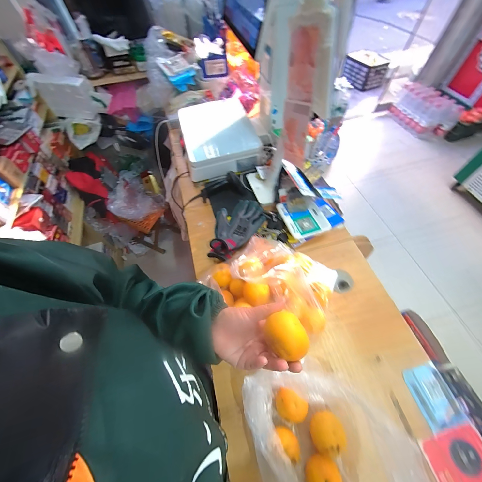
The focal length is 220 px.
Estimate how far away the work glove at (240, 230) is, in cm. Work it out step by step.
Edge pixels: (207, 255), (259, 204)
Real size ≈ 22.2 cm
Size in the image = sqrt((259 - 207)^2 + (255 - 204)^2) = 73 px
Distance = focal length * real size / size in the image = 220 * 22.2 / 73 = 66.9 cm
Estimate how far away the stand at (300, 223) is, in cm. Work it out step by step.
Edge pixels: (283, 202), (303, 239)
Real size ≈ 12.9 cm
Size in the image = sqrt((303 - 283)^2 + (239 - 202)^2) = 42 px
Distance = focal length * real size / size in the image = 220 * 12.9 / 42 = 67.6 cm
